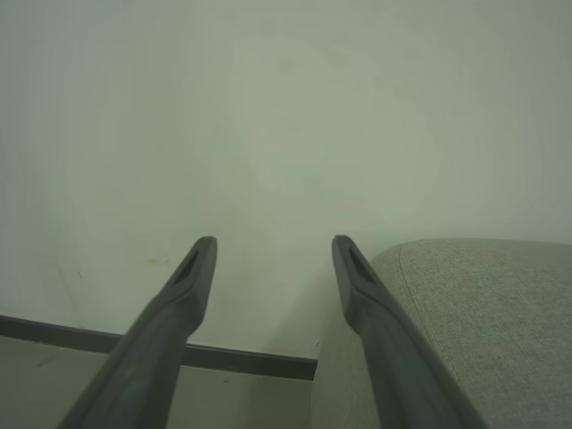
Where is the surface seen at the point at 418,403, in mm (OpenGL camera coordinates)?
(26, -37, -54)

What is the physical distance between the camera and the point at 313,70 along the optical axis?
282mm

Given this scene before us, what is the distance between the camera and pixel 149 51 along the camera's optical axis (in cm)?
28.9

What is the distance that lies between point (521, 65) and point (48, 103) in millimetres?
469

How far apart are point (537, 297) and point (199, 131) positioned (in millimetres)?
321

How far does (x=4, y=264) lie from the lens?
0.42m

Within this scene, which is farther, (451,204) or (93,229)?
(93,229)

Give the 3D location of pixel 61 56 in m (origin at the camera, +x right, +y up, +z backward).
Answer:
(-0.226, 0.159, -0.297)

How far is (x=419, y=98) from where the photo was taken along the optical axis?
0.928 feet

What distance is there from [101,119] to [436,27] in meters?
0.34

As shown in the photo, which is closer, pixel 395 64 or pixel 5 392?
pixel 395 64

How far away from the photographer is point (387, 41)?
26.7 centimetres

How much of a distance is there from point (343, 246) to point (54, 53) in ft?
1.19

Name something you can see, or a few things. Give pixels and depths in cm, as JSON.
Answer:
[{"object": "dark skirting", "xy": [82, 339], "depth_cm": 47.4}, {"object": "pale wall", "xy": [261, 120], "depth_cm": 30.6}]

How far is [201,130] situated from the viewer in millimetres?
316

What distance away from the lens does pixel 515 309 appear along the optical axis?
17.9 centimetres

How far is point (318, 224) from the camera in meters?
0.35

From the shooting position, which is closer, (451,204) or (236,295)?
(451,204)
